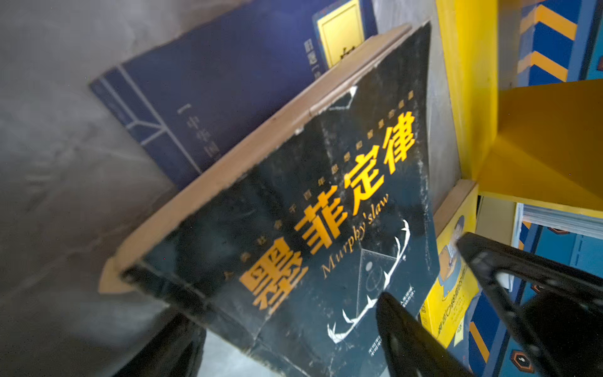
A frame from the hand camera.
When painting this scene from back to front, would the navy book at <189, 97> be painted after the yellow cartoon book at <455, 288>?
yes

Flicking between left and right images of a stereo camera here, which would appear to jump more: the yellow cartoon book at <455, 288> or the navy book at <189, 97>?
the navy book

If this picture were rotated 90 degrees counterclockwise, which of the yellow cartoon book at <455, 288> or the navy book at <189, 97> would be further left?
the navy book

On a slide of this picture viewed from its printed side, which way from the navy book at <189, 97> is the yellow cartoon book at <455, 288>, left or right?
right

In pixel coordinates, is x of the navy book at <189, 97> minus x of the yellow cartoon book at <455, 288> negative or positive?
negative

